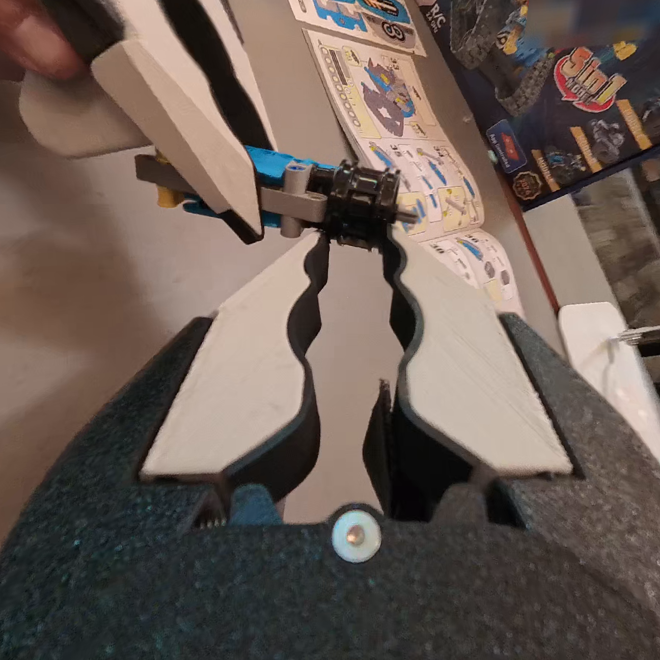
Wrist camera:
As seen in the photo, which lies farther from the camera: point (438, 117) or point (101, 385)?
Farther: point (438, 117)
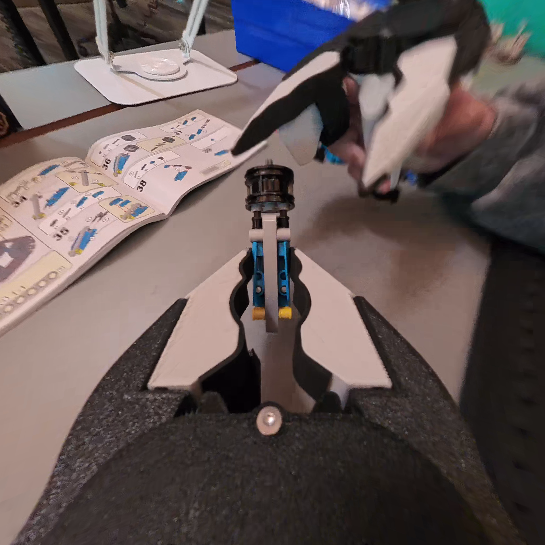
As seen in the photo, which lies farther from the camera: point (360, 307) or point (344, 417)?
Farther: point (360, 307)
